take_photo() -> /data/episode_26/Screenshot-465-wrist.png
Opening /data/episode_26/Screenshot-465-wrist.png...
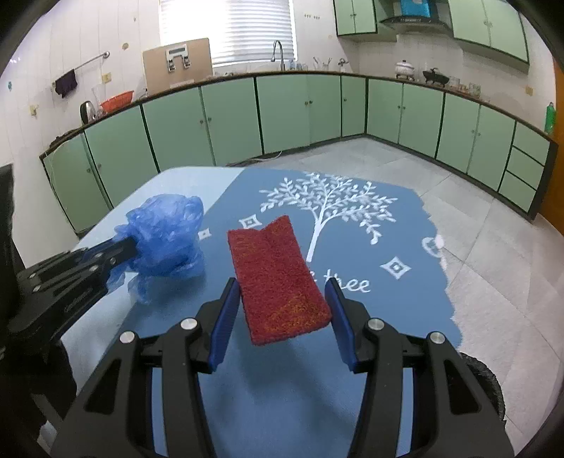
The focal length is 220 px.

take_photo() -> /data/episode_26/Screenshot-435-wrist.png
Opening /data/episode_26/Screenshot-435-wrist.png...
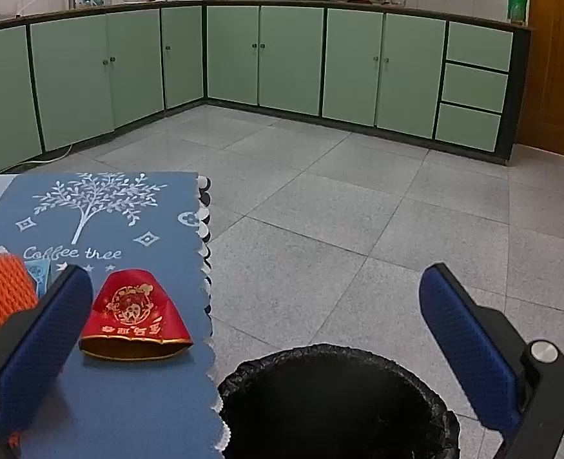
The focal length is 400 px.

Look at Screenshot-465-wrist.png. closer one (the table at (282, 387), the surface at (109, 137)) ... table at (282, 387)
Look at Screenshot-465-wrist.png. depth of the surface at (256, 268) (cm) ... 12.5
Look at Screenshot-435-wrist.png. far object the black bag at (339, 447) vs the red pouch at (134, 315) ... black bag
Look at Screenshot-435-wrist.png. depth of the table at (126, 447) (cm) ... 24.6
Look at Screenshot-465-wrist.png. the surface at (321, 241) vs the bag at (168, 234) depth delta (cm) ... 8.4
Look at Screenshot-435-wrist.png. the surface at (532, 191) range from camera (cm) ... 169.6
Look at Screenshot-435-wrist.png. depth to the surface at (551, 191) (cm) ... 169.5
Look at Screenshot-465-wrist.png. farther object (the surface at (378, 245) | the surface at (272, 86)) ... surface at (272, 86)
